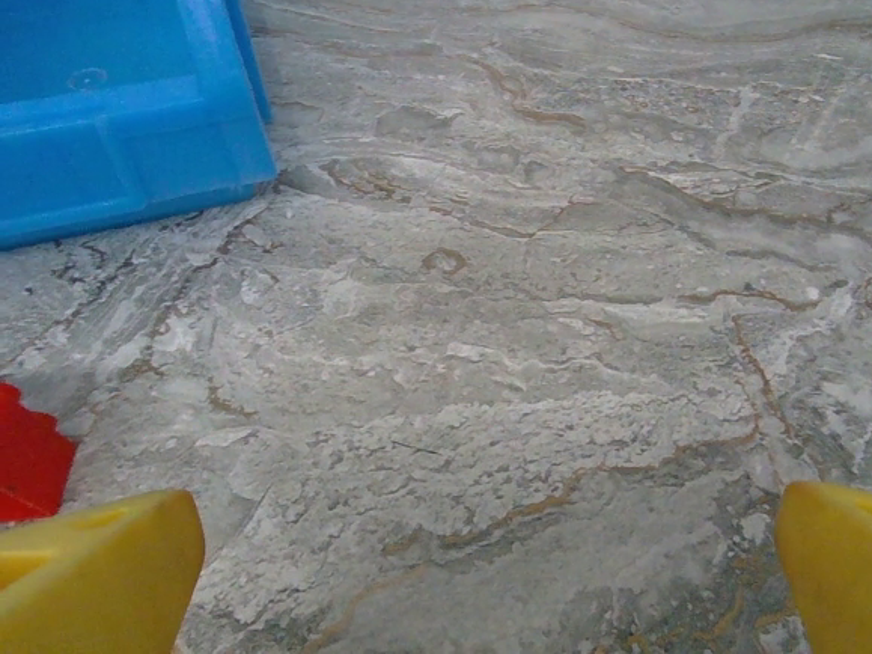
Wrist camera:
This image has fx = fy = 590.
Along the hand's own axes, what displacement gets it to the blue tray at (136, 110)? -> left 96 mm, up 49 mm and forward 96 mm
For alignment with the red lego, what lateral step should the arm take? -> left 113 mm
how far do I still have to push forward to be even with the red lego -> 46 mm
